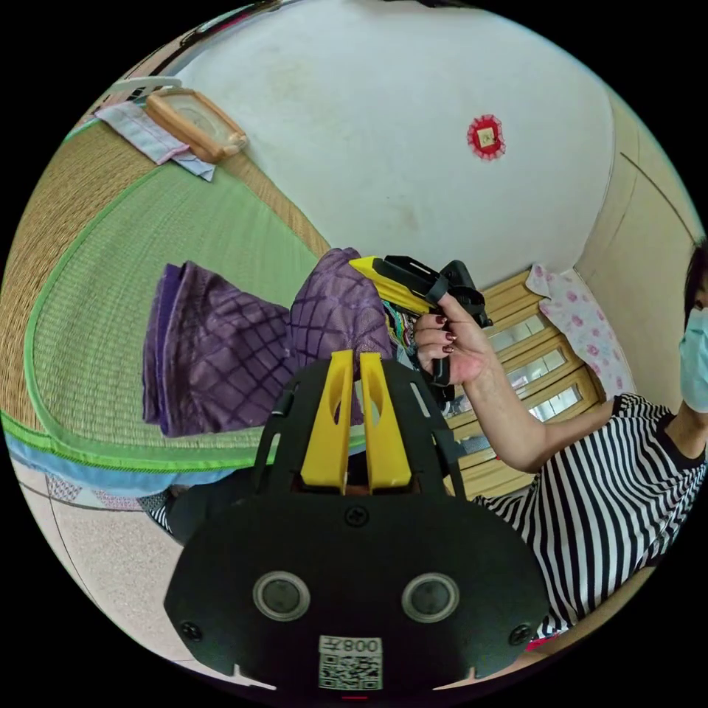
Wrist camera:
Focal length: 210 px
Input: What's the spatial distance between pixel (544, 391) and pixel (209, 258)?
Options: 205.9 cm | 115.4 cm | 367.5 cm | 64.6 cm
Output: 205.9 cm
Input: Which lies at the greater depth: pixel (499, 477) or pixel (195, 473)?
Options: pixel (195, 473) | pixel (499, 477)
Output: pixel (499, 477)
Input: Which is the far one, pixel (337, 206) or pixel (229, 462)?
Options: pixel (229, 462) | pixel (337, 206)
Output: pixel (337, 206)
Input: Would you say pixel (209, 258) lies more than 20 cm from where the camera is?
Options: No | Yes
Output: Yes
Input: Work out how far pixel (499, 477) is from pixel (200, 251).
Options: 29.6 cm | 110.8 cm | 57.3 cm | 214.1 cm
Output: 214.1 cm
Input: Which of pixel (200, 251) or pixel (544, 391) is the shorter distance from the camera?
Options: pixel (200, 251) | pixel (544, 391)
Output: pixel (200, 251)
